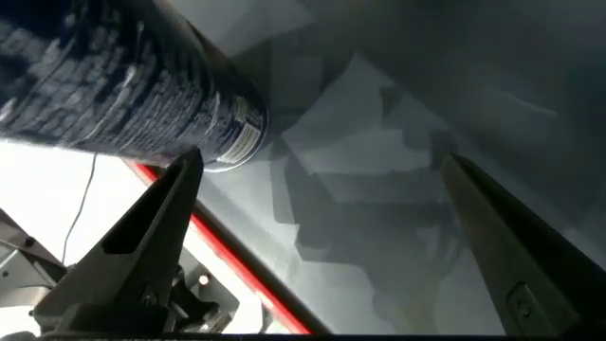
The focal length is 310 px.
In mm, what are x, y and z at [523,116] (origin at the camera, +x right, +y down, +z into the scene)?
(145, -36, 203)

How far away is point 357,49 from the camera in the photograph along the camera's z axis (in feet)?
0.693

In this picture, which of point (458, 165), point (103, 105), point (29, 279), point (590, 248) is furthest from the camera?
point (29, 279)

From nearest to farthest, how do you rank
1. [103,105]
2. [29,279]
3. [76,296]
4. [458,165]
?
1. [76,296]
2. [103,105]
3. [458,165]
4. [29,279]

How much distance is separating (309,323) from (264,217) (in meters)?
0.077

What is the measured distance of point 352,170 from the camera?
20.9 cm

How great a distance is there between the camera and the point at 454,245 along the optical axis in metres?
0.202

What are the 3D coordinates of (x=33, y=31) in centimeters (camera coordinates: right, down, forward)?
(-5.5, -2.9, 6.3)

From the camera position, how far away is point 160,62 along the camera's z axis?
9.6 centimetres

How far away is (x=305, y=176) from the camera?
0.692 ft

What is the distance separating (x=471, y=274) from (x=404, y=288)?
4.5cm

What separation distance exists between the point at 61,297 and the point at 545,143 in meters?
0.254

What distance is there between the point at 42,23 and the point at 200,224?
16.5cm

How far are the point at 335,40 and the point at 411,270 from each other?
0.164 meters

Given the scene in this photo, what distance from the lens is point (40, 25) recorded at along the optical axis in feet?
0.207

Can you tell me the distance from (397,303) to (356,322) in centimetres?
3.0

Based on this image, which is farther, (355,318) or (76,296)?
(355,318)

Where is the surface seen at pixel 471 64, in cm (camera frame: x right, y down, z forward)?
(11.2, -7.1, 20.5)

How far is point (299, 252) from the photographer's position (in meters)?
0.209

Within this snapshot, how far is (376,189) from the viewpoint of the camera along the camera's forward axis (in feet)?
0.680

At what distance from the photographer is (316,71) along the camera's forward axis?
0.700ft

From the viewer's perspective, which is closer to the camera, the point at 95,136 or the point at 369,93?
the point at 95,136

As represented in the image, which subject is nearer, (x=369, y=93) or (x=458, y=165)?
(x=458, y=165)
